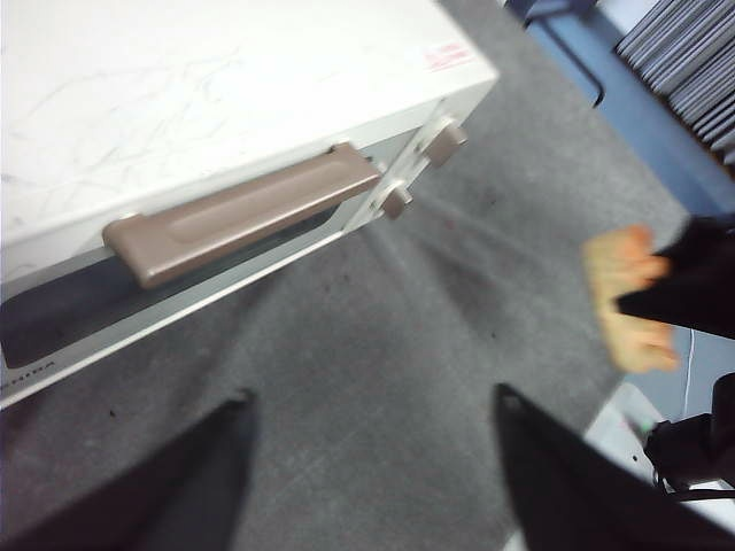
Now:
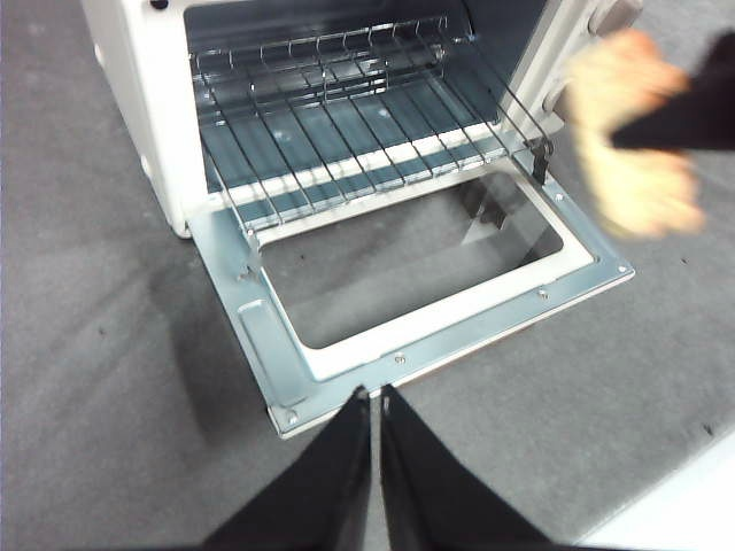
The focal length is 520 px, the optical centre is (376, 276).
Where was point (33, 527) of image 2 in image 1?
out of view
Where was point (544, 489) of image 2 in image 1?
out of view
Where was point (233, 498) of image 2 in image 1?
out of view
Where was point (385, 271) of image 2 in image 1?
hidden
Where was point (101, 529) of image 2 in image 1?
out of view
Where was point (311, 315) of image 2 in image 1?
hidden
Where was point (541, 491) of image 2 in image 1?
out of view
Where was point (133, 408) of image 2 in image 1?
out of view
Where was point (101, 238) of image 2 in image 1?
out of view
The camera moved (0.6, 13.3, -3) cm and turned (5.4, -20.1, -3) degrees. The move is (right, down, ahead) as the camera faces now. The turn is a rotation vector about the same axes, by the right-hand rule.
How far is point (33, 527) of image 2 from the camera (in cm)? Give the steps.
Same point in image 1: out of view, so can't triangulate
Depth by eye ≈ 27.8 cm
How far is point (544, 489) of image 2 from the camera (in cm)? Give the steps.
Same point in image 1: out of view, so can't triangulate
Depth by eye ≈ 34.1 cm
